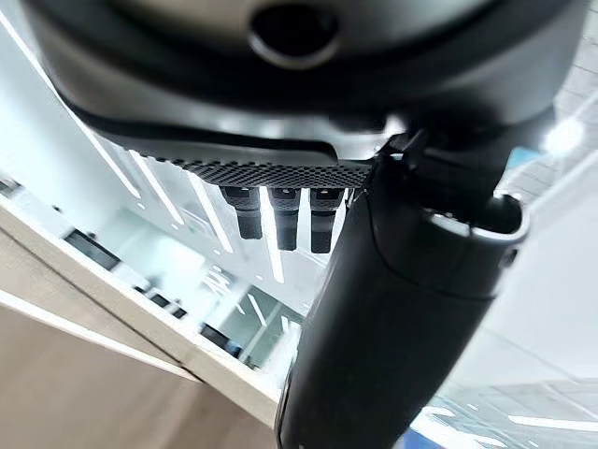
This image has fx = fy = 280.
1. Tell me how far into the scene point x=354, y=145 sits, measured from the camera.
The distance between the lens and point x=354, y=145 is 2.6 inches.
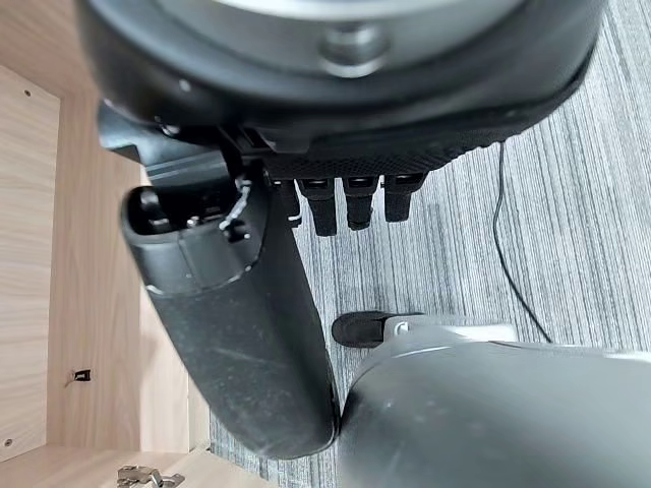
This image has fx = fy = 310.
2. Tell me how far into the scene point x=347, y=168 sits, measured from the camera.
The distance between the lens and point x=347, y=168 is 3.1 inches.
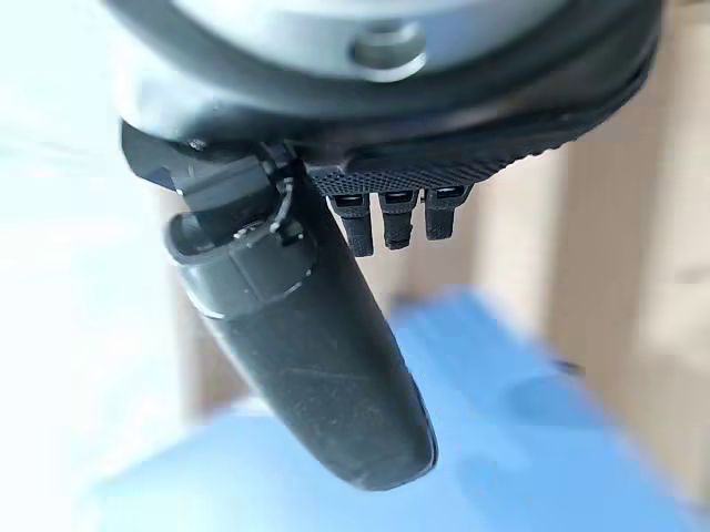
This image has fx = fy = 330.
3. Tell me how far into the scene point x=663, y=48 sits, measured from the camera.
The distance between the lens and point x=663, y=48 is 20.4 inches.
